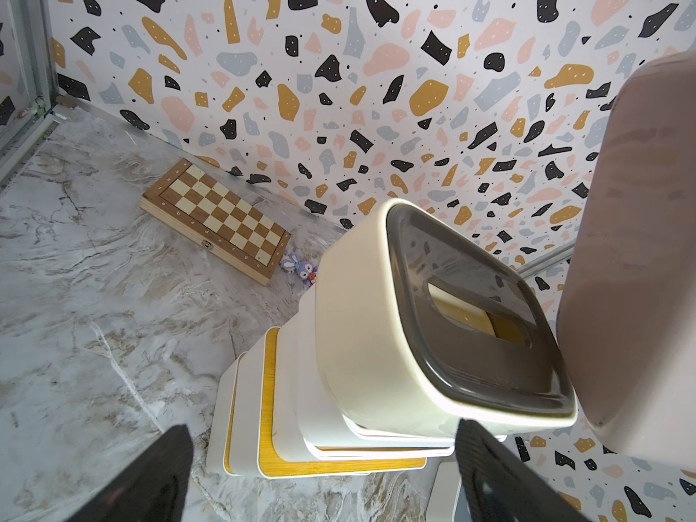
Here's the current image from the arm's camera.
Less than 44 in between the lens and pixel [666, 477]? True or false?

true

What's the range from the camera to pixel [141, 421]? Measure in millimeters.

approximately 339 mm

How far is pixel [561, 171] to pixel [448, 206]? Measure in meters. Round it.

approximately 0.24 m

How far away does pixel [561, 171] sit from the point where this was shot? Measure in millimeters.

approximately 689 mm

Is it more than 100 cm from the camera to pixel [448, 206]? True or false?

false

